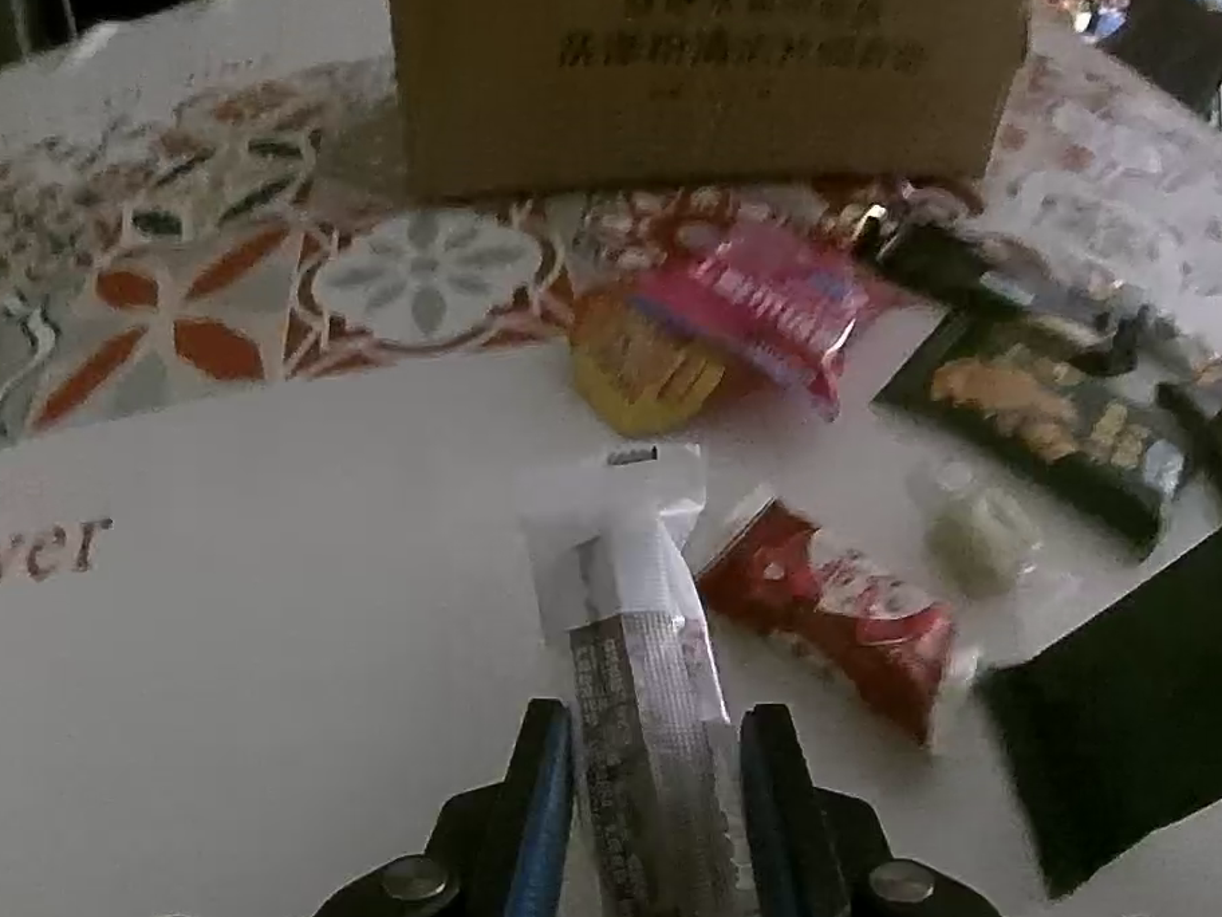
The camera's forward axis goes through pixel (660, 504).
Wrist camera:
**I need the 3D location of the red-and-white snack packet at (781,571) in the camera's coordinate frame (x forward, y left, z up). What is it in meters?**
0.156, -0.024, -0.010

